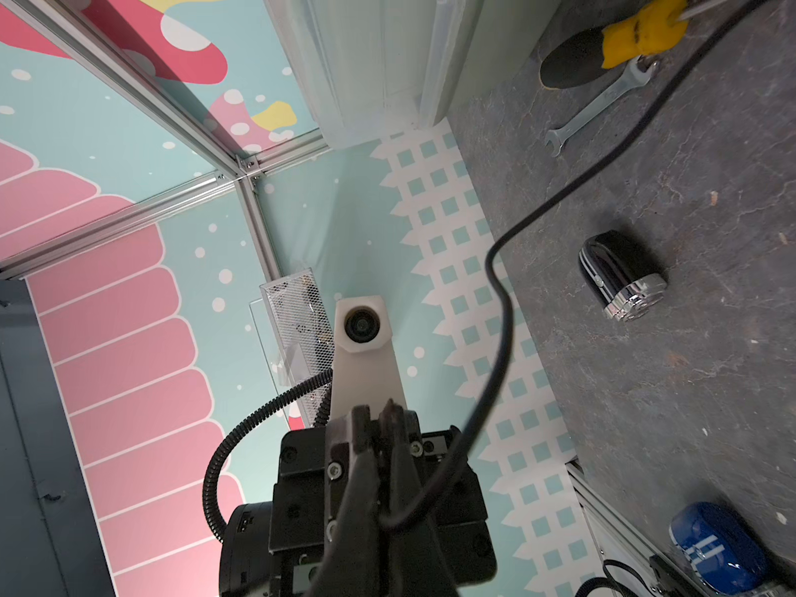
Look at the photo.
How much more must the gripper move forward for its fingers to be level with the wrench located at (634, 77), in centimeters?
20.1 cm.
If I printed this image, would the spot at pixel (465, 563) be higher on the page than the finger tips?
No.
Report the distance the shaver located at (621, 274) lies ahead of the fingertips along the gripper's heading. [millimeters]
188 mm.
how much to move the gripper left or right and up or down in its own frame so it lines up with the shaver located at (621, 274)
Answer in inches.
Right 7.7 in; down 0.9 in.
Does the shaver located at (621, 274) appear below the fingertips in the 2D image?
No.
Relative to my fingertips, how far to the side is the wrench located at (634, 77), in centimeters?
Right 17.1 cm.
